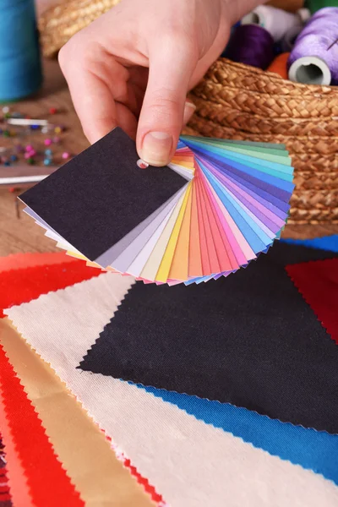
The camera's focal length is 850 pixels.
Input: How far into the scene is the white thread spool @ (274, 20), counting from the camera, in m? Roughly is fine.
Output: 0.58 m or so.
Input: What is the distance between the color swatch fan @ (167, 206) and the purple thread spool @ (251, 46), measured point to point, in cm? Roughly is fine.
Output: Straight line: 20 cm.
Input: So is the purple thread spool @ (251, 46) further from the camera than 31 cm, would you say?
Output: yes
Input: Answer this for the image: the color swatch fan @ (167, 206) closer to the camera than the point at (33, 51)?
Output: yes
